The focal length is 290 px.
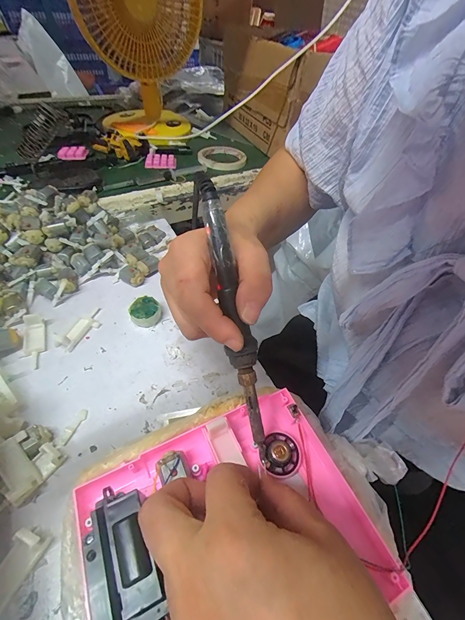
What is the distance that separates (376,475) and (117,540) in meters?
0.186

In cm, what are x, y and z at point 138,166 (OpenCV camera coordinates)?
(-18.4, -28.1, 57.0)

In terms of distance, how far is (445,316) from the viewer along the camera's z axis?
0.190m

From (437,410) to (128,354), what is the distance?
27.0cm

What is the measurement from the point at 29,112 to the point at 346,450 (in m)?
1.027

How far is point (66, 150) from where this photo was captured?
56.1 cm

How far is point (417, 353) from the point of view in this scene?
0.669 feet

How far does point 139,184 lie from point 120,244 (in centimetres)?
18.6

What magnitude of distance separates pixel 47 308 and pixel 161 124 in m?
0.536

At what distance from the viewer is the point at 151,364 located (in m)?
0.295

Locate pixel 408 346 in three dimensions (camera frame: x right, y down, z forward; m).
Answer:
(0.126, 0.026, 0.209)

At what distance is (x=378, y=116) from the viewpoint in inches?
8.11

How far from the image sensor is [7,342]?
0.282 metres

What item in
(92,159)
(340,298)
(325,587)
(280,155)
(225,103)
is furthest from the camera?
(225,103)

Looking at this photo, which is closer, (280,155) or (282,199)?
(282,199)

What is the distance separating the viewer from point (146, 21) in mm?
500

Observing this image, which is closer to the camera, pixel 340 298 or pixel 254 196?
pixel 340 298

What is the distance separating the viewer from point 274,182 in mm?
327

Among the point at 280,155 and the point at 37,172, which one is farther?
the point at 37,172

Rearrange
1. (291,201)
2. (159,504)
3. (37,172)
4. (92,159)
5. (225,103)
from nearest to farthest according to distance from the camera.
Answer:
(159,504) < (291,201) < (37,172) < (92,159) < (225,103)

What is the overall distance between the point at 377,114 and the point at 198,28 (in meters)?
0.543

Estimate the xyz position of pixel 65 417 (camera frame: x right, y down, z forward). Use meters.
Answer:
(-0.145, 0.094, 0.253)

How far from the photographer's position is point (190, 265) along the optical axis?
0.184 metres
